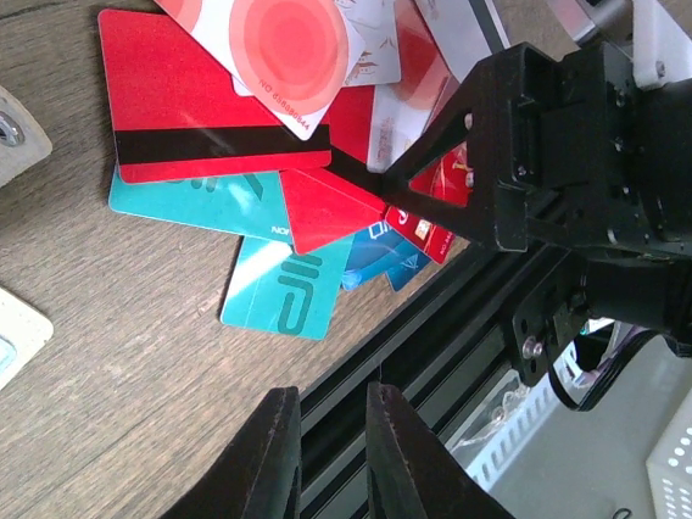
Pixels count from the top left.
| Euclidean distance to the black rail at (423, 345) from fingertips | 18.4 cm. |
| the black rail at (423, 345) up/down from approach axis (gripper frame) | 9.6 cm down. |
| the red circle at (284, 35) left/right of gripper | Left. |
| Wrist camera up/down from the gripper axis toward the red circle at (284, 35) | Up. |
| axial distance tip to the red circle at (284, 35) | 12.6 cm. |
